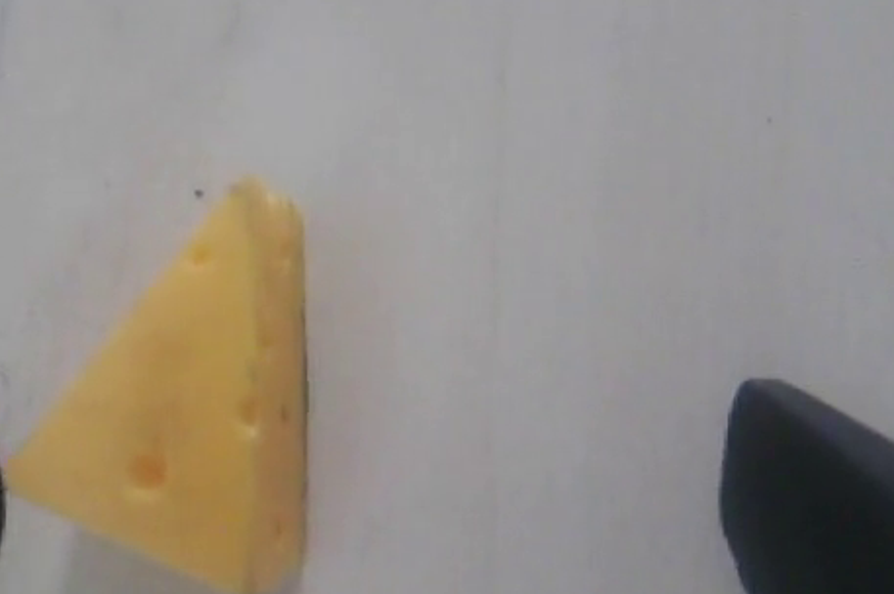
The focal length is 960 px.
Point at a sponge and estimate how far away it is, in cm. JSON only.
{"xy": [188, 432], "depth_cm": 16.4}
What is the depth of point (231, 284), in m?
0.17
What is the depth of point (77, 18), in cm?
22.6
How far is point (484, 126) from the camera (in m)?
0.20
